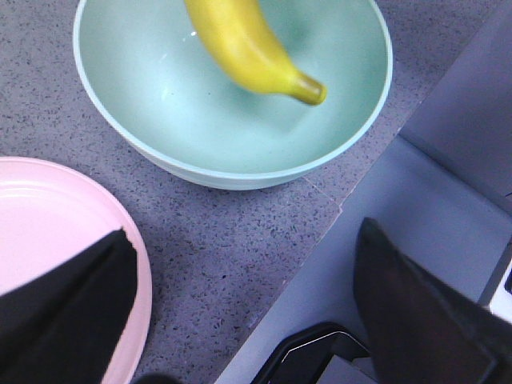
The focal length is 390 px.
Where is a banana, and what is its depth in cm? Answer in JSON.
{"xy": [234, 31], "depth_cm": 23.5}
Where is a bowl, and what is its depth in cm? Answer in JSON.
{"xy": [219, 135], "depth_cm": 30.7}
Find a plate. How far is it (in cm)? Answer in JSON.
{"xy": [56, 211], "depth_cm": 27.3}
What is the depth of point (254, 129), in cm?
31.3
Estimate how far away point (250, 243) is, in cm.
28.7
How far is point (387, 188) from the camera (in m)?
1.190
